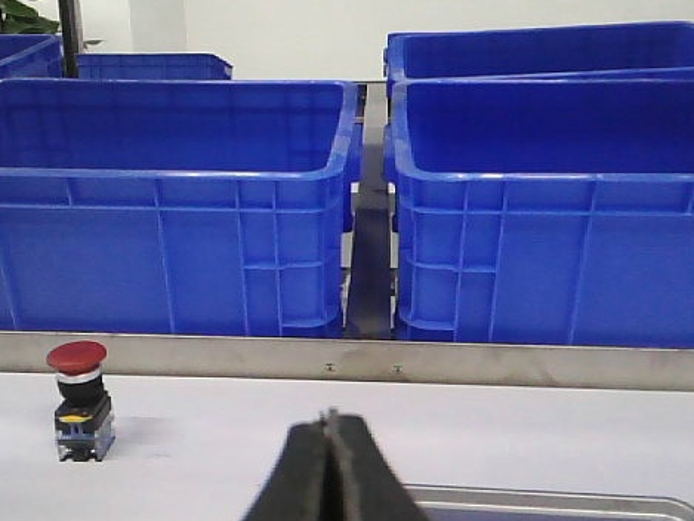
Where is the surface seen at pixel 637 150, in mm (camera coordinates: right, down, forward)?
(320, -121, 829)

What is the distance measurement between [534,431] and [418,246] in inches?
6.36

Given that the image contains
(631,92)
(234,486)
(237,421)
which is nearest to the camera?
(234,486)

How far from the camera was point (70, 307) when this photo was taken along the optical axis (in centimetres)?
61.2

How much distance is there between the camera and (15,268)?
0.60m

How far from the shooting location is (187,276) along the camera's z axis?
0.59 m

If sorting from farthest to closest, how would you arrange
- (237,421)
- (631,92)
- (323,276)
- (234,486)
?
(631,92), (323,276), (237,421), (234,486)

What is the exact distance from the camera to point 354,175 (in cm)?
66.2

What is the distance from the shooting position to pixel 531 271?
572mm

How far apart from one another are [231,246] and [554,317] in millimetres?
263

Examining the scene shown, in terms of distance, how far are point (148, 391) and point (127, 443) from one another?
0.08 meters

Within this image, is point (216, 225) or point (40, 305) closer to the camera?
point (216, 225)

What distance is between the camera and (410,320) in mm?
604

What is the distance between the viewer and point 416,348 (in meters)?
0.60

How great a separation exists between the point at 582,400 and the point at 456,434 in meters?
0.12

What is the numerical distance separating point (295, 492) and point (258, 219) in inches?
19.04

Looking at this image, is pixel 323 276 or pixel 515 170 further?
pixel 515 170

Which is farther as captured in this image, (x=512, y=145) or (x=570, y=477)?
(x=512, y=145)

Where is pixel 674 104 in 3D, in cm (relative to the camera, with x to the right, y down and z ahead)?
(34.9, -16.7, 80.7)

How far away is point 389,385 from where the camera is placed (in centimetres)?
59.9

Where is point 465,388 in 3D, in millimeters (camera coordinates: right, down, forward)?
(96, 104, 595)

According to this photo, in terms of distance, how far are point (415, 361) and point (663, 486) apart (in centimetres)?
20.1

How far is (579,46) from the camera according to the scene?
1079 mm
